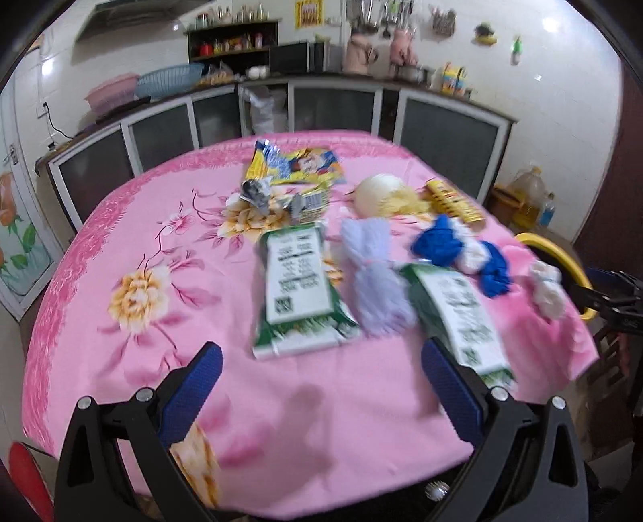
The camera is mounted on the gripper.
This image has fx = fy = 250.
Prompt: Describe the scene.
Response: A table with a pink floral cloth stands in a kitchen, holding green-and-white packets, colourful snack bags and bundles of cloth or yarn. Behind it, a curved counter with dark-panelled cabinets runs along a white tiled wall. Black gripper jaws with blue pads reach in from the bottom of the view.

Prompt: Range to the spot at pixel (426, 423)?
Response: 15.1 centimetres from the camera.

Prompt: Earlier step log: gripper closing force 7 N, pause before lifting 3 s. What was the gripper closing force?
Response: The gripper closing force was 7 N.

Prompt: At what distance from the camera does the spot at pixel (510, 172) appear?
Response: 139.4 centimetres, roughly.

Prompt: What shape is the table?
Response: Round or oval

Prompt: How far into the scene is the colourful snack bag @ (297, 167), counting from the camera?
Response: It's 46.5 centimetres away.

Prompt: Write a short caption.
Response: Robot grippers reach towards packets and soft bundles on a pink floral tablecloth in a kitchen.

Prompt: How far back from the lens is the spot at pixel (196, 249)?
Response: 28.9 centimetres.

